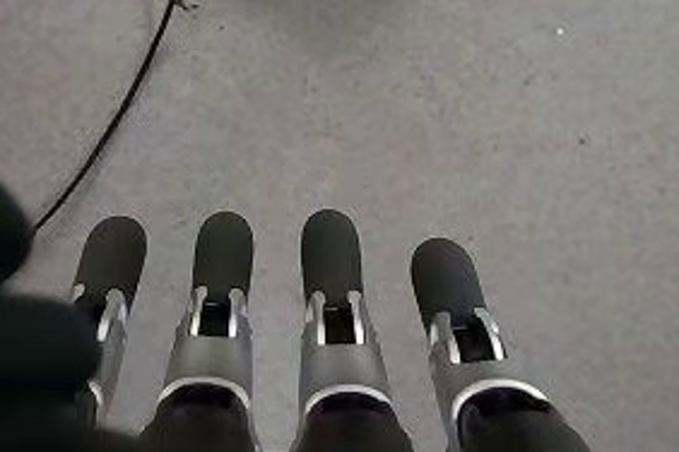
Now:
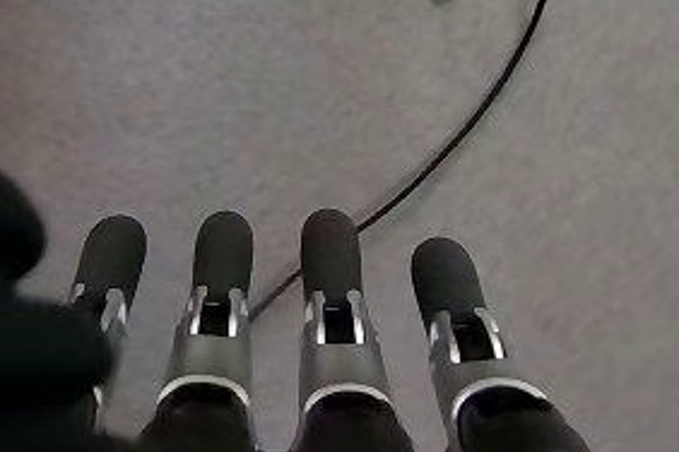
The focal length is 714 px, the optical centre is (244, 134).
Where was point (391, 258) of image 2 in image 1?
[177, 243]
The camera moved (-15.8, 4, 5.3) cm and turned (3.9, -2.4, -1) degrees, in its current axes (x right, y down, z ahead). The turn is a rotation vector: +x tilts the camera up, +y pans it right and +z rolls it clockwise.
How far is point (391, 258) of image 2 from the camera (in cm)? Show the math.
In image 1: (177, 243)
Lens distortion: small
Corrected for the turn = (177, 243) rotated by (-3.9, 2.4, 1) degrees = (204, 292)
Disparity in x = 204 - 391 = -187 px
Pixels from centre = 204 - 244 = -40 px
Depth = (focal length × move right - pixels from centre × move ahead) / disparity = (714 × (-15.8) - (-40) × 5.3) / (-187) = (-11281.2 - (-212)) / (-187) = -11069.2 / (-187) = 59.2 cm
